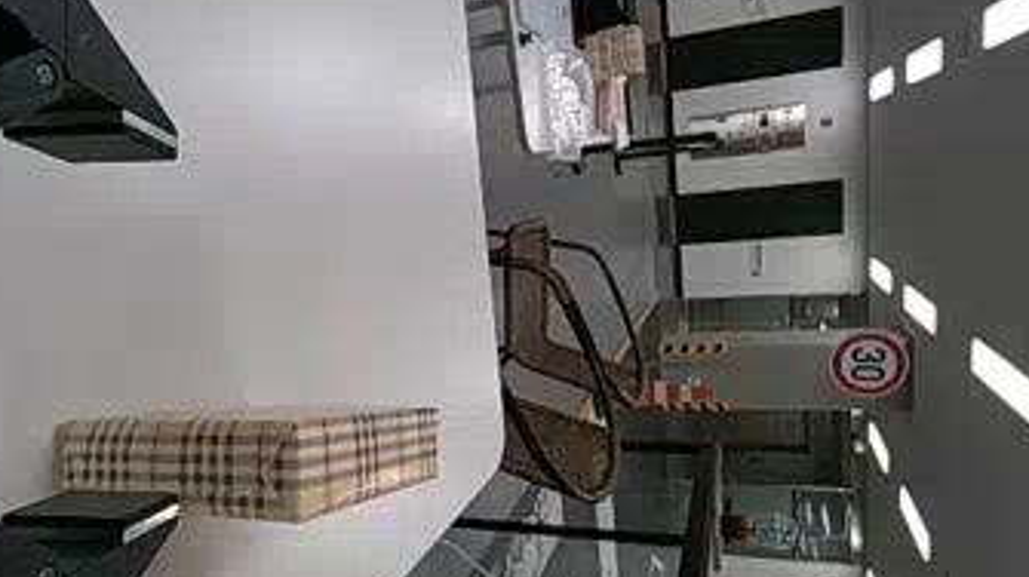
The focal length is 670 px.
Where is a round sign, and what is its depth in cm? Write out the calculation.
Pixel: (870, 357)
Endpoints: (870, 333), (870, 397)
Size in the image = 397 − 333 = 64 px
Actual size ≈ 42.5 cm
Depth = focal length × actual size / size in the image = 670 × 42.5 / 64 = 444.9 cm
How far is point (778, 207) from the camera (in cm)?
848.9
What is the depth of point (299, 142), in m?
0.39
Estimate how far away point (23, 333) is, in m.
0.23
